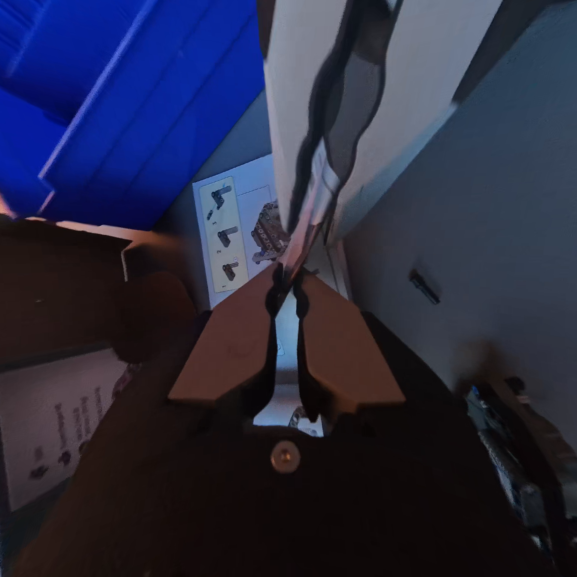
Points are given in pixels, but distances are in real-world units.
As the crow flies, the spot at pixel <543, 66> to the spot at pixel <515, 287> is 141 mm.
Relative to the camera, the spot at pixel <482, 126> sits at a depth of 163 mm.
The spot at pixel <157, 346> has a depth from the camera of 210 mm.
